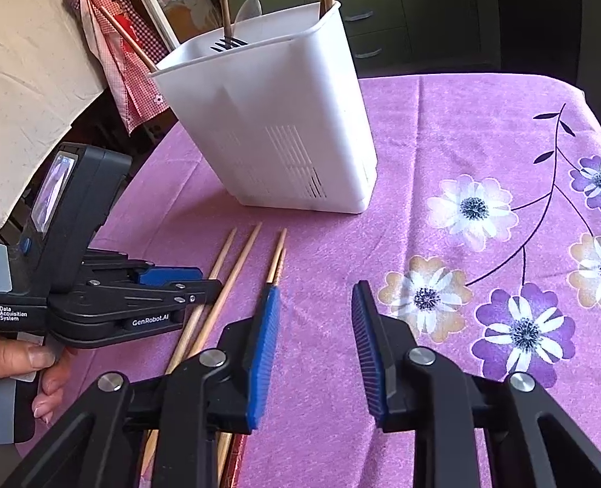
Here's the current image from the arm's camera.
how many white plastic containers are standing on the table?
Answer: just one
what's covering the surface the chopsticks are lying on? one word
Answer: Tablecloth
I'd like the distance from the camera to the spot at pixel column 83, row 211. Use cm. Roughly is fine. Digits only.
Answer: 14
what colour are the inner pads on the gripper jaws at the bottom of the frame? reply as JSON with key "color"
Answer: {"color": "blue"}
